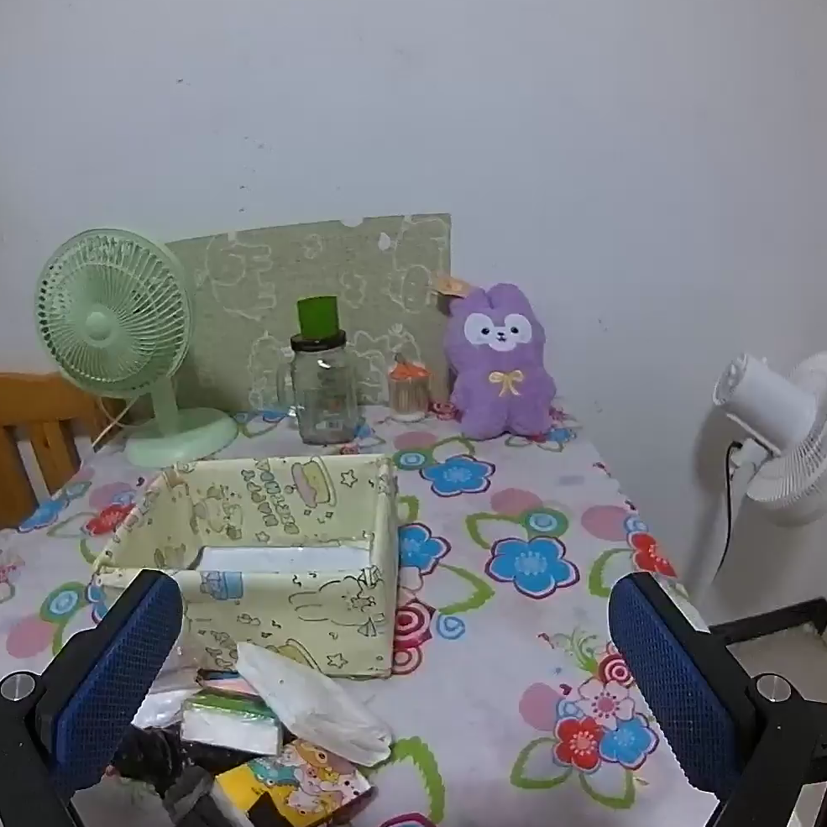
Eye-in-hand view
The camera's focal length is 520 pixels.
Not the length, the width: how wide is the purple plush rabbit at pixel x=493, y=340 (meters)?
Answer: 0.123
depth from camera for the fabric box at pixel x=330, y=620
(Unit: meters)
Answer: 0.298
